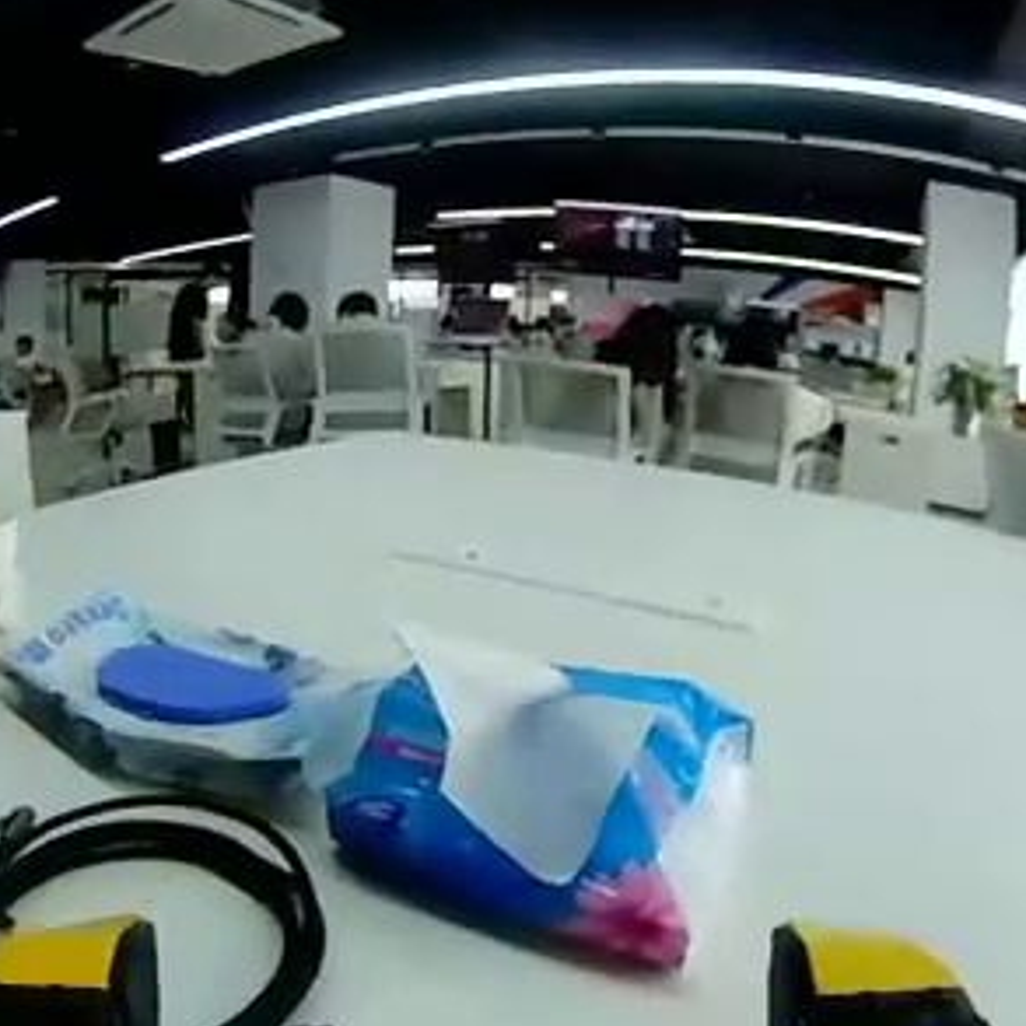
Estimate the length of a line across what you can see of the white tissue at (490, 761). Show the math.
Real span ≈ 5.7 cm
Edges: (466, 818), (534, 660)
Span in pixels = √((534 − 466)² + (818 − 660)²) = 172 px
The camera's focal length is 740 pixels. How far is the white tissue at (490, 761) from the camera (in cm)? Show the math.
Distance from the camera = focal length × real span ÷ span in pixels = 740 × 5.7 ÷ 172 = 24.5 cm
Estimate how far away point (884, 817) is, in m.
0.282
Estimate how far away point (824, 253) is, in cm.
452.2
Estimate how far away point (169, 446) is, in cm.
410.4
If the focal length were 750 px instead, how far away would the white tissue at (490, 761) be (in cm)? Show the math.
Distance from the camera = focal length × real span ÷ span in pixels = 750 × 5.7 ÷ 172 = 24.9 cm
